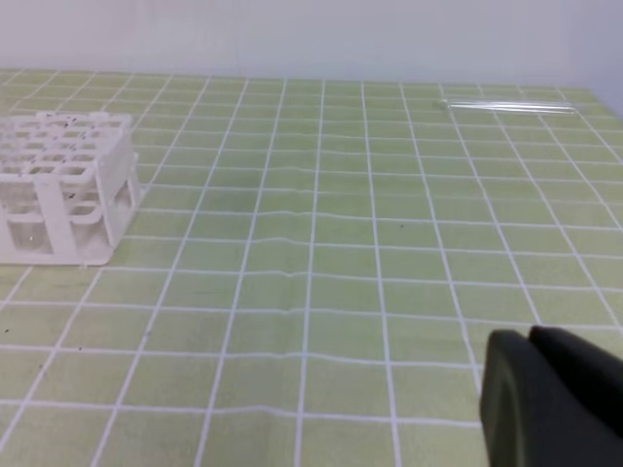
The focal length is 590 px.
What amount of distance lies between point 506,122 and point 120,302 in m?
0.458

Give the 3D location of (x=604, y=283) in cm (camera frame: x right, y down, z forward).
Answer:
(20.3, 2.3, 39.9)

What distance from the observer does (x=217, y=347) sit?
0.340 meters

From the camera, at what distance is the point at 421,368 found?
13.01 inches

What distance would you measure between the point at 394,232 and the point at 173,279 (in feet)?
0.551

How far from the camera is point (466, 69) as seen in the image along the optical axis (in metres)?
0.738

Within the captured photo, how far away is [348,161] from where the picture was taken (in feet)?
1.798

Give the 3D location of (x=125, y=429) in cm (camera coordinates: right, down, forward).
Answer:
(-8.7, 8.8, 29.3)

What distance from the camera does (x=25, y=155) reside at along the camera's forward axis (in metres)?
0.398

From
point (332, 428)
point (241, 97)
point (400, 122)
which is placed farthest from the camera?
point (241, 97)

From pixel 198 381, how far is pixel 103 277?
0.389 ft

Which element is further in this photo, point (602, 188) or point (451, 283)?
point (602, 188)

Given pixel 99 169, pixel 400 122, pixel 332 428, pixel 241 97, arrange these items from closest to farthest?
pixel 332 428 < pixel 99 169 < pixel 400 122 < pixel 241 97

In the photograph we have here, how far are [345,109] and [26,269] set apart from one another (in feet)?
1.277

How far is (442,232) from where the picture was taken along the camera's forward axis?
0.449 meters

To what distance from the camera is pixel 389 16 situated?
2.327 ft

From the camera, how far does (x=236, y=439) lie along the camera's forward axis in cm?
28.9

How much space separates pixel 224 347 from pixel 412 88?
0.494 meters

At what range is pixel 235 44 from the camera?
74.0cm

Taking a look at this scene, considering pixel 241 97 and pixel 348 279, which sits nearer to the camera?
pixel 348 279

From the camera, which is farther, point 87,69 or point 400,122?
point 87,69

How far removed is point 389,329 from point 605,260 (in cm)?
18.0

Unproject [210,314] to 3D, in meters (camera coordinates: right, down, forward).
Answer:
(-0.056, 0.040, 0.365)
